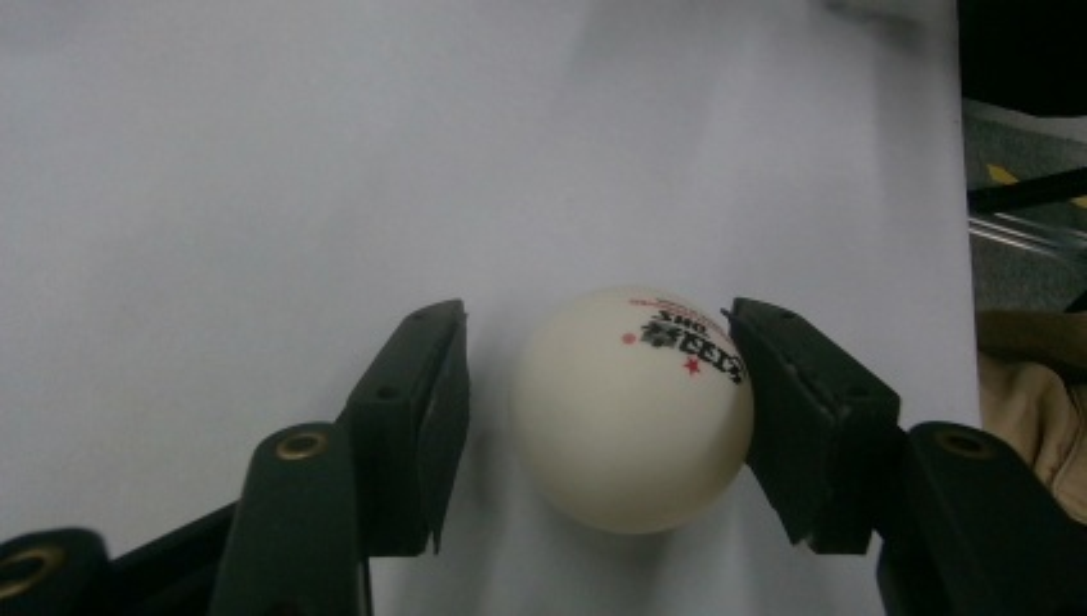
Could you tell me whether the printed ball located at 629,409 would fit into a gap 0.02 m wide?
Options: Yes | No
No
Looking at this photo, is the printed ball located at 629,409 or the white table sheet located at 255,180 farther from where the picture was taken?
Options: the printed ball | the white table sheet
the white table sheet
